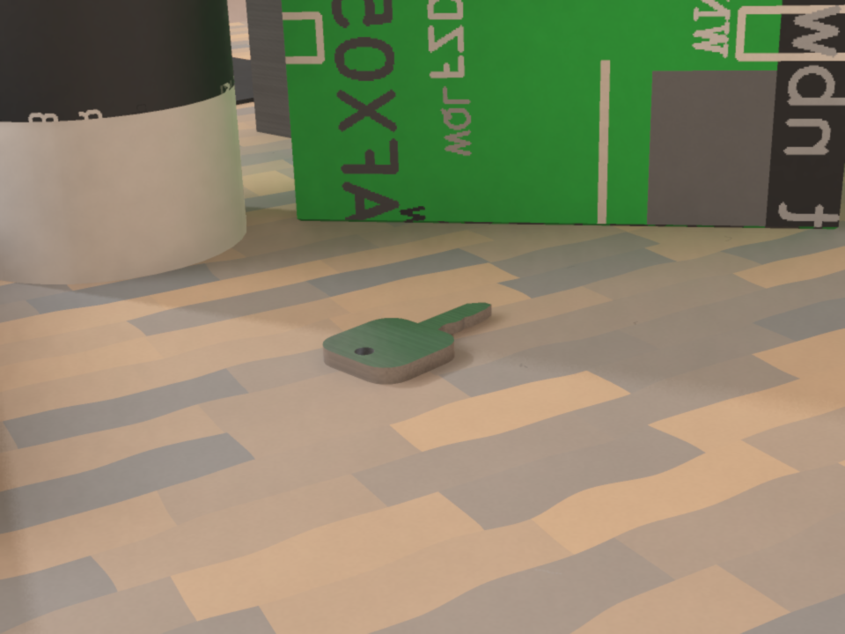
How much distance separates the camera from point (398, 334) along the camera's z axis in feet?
0.81

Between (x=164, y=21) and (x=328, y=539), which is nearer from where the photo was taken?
(x=328, y=539)

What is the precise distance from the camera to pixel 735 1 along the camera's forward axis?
0.30 m

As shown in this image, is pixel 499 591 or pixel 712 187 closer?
pixel 499 591

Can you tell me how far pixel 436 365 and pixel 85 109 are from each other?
10.7cm

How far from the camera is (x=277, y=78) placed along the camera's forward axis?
1.420 ft

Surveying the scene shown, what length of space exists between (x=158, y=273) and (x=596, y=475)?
5.66 inches

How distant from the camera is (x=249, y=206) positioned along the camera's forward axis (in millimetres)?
353

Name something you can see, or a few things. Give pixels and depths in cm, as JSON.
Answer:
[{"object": "key", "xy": [400, 345], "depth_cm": 24.0}]

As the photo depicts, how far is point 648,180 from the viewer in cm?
31.6

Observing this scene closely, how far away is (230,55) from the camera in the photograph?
0.31 meters

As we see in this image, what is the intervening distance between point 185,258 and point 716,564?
0.17 metres

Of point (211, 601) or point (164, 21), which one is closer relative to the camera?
point (211, 601)

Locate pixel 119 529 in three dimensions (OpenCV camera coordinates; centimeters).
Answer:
(-4.7, 3.3, 18.4)

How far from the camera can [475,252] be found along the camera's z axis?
306mm

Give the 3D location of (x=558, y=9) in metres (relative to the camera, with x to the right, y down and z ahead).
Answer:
(0.035, -0.078, 0.304)

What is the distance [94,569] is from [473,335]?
0.10 meters

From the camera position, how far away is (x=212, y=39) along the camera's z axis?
0.972ft
